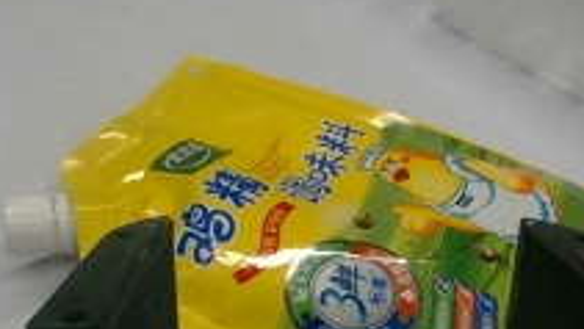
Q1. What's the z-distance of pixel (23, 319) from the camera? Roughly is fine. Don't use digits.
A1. Twenty centimetres.

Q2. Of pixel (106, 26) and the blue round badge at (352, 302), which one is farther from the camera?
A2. Pixel (106, 26).

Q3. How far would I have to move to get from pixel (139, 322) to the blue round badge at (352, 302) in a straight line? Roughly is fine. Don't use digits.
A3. Eleven centimetres.

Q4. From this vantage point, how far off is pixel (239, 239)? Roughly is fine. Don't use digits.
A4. Twenty centimetres.

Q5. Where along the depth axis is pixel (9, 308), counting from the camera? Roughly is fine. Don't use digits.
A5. Twenty centimetres.

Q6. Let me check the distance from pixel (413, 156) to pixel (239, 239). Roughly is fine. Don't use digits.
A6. Nine centimetres.

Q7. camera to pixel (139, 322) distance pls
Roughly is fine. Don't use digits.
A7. Eight centimetres.

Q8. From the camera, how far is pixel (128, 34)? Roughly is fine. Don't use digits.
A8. Thirty-four centimetres.

